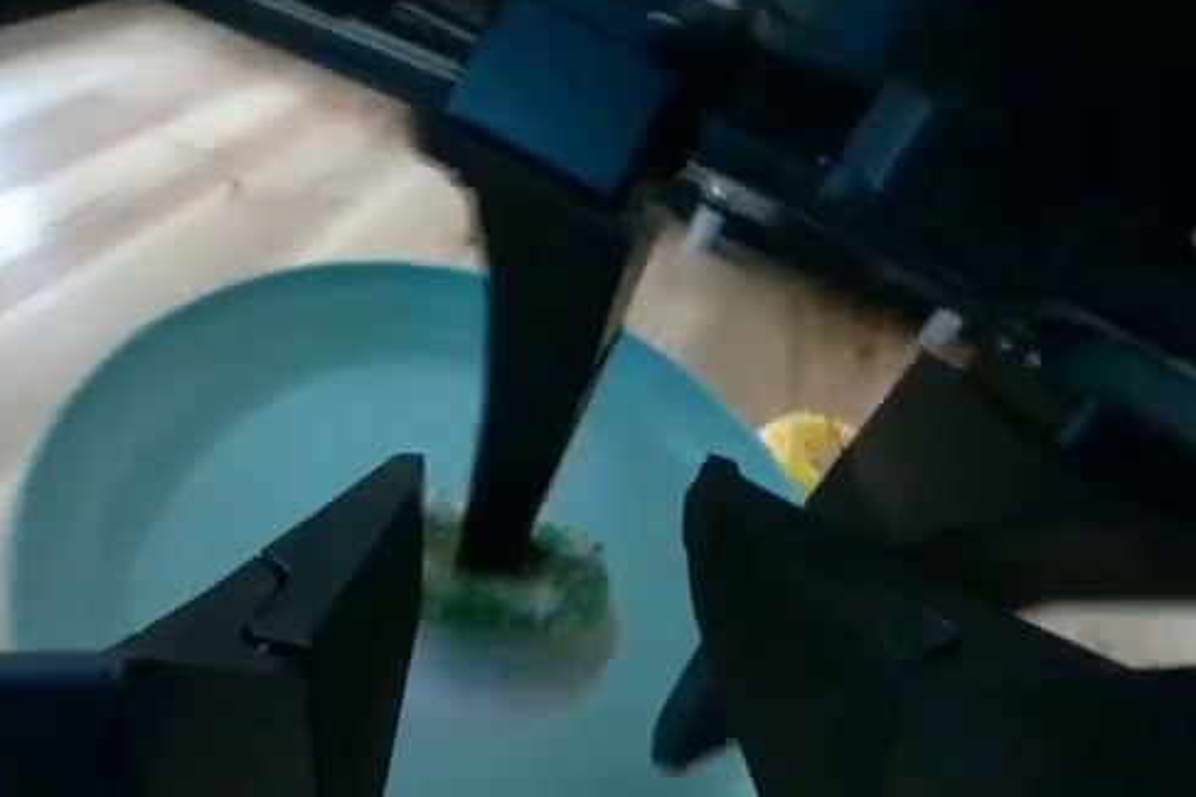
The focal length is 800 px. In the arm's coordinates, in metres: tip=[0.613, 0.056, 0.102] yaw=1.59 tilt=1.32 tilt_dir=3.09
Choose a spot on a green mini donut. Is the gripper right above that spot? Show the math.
Green mini donut: pixel (530, 598)
Spot straight below the gripper: (445, 782)
Error right in the image ≈ 0.002 m
Error up in the image ≈ 0.004 m
Image right, in the arm's axes = (cos(yaw), sin(yaw)) = (cos(1.59), sin(1.59)) = (-0.019, 1.000)
Image up, in the arm's axes = (-sin(yaw), cos(yaw)) = (-1.000, -0.019)
Move = error right × image right + error up × image up = 0.002 × (-0.019, 1.000) + 0.004 × (-1.000, -0.019) = (-0.004, 0.002) m
Goal = tip + move = (0.613, 0.056) + (-0.004, 0.002) = (0.609, 0.058) m
Distance to move = √((-0.004)² + 0.002²) = 0.004 m
Lined up (within 0.02 m)? 0.004 < 0.02, so yes
